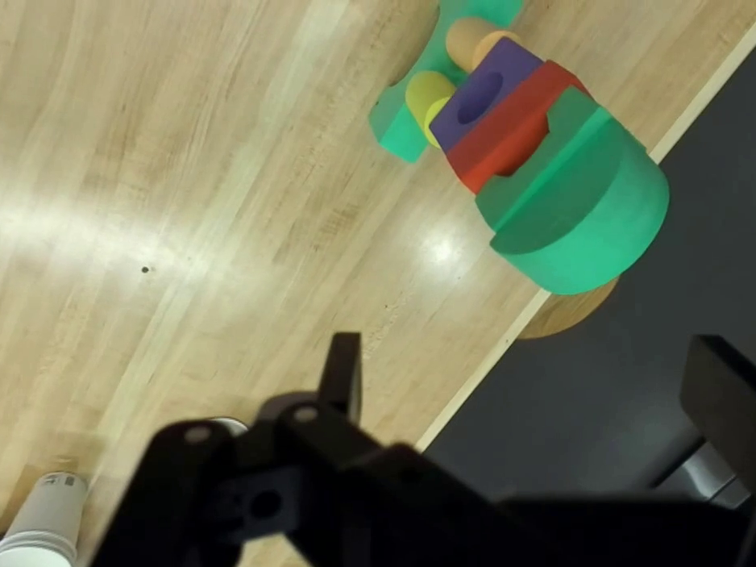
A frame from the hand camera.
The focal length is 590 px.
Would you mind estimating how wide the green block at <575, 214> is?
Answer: about 71 mm
